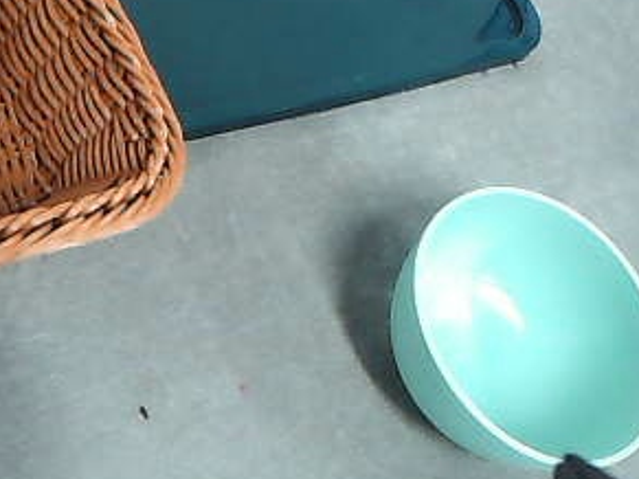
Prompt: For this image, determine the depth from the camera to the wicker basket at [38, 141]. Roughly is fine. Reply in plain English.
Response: Around 389 mm.

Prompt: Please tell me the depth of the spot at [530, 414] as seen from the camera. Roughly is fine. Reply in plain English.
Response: I'd estimate 437 mm.

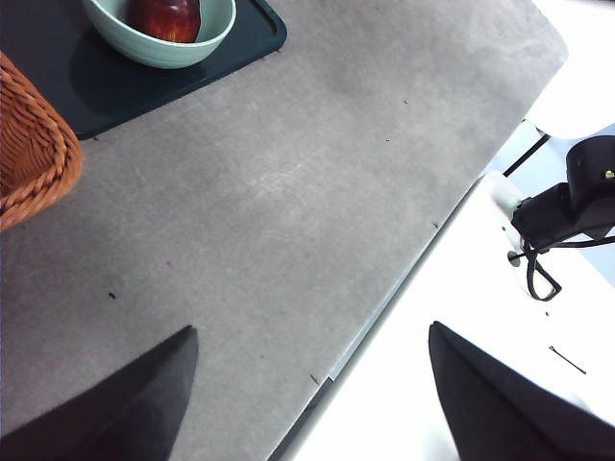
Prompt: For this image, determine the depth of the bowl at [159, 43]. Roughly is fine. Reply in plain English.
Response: Around 330 mm.

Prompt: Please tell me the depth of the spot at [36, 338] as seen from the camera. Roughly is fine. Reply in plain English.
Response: I'd estimate 268 mm.

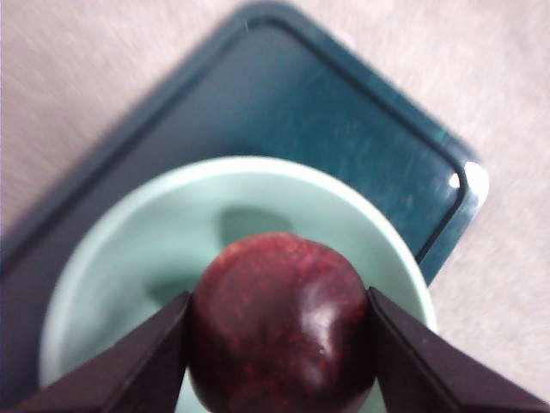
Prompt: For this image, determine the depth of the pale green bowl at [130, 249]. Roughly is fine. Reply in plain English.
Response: Around 140 mm.

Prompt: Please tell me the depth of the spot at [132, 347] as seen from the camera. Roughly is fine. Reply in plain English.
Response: I'd estimate 88 mm.

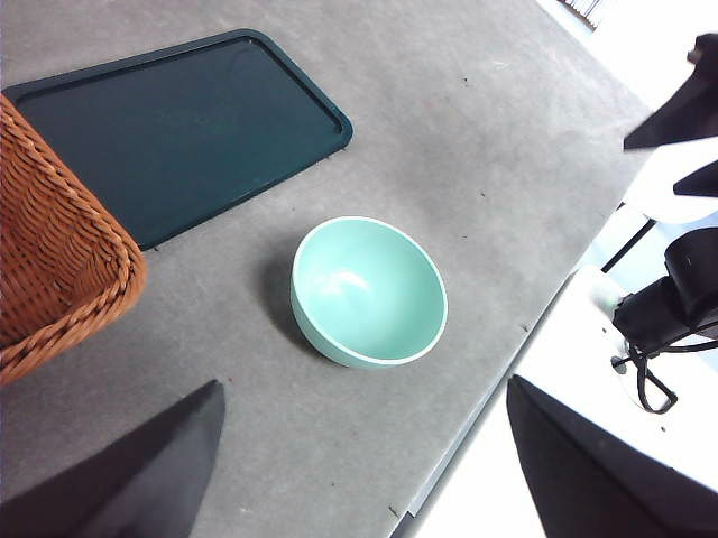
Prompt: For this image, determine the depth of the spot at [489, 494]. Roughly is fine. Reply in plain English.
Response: Around 382 mm.

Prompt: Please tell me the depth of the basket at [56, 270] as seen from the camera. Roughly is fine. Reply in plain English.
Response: I'd estimate 320 mm.

